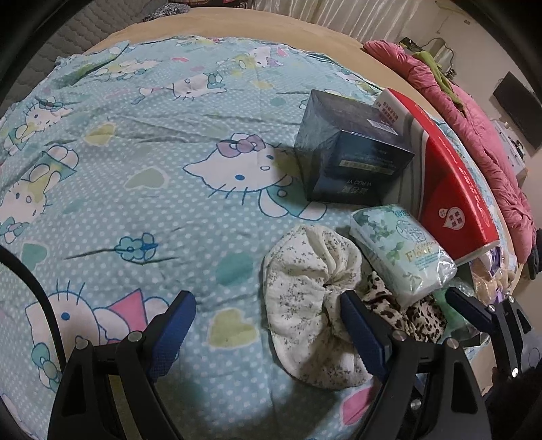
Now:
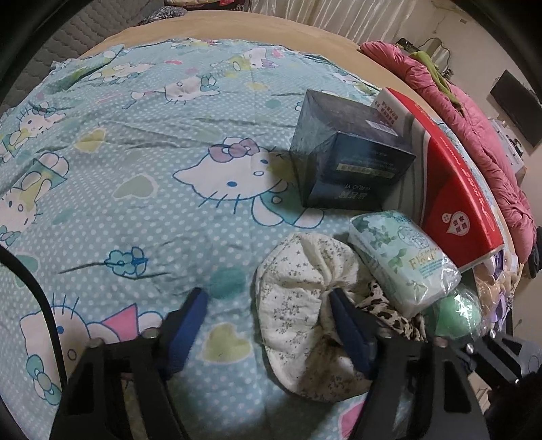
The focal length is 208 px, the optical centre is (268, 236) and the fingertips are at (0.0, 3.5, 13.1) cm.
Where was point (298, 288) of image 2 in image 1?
[303, 275]
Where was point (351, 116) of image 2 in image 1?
[353, 115]
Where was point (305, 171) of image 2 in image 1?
[309, 167]
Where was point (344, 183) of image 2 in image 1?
[346, 179]
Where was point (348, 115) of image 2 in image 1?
[351, 114]
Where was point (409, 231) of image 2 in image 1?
[407, 225]
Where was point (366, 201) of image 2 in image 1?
[366, 196]
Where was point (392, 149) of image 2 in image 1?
[391, 147]
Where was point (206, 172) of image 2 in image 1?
[215, 166]
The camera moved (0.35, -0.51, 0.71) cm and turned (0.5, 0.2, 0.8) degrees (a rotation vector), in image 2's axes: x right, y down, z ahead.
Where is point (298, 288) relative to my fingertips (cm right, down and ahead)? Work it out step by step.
In image 1: (303, 275)
Lens distortion: small
Corrected for the turn = (303, 275) rotated by (-0.5, -0.2, -0.8) degrees = (303, 276)
Shift in y = 276 − 288 = -12 px
Pixels from centre = 276 − 236 = 40 px
Depth = (focal length × move down − pixels from centre × move ahead) / shift = (208 × (-0.51) − 40 × 0.71) / (-12) = (-106.08 − 28.4) / (-12) = -134.48 / (-12) = 11.2 cm
Right of the camera = (x − centre x) × depth / focal length = (298 − 268) × 11.2 / 208 = 1.6 cm
Down from the camera = (y − centre y) × depth / focal length = (288 − 236) × 11.2 / 208 = 2.8 cm
From the fingertips = (right, down, depth) − fingertips = (1.6, 2.8, 11.2) − (0.0, 3.5, 13.1) = (1.6, -0.7, -1.9) cm
Would the fingertips close on that exact spot? maybe
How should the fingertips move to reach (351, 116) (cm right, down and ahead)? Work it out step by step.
In image 1: (353, 115)
Lens distortion: too large to triangulate
Depth by eye ≈ 12.5 cm
Right of the camera ≈ 6.0 cm
Down from the camera ≈ -8.8 cm
From the fingertips = (right, down, depth) − fingertips = (6.0, -8.8, 12.5) − (0.0, 3.5, 13.1) = (6.0, -12.3, -0.6) cm
Would the fingertips close on that exact spot? no
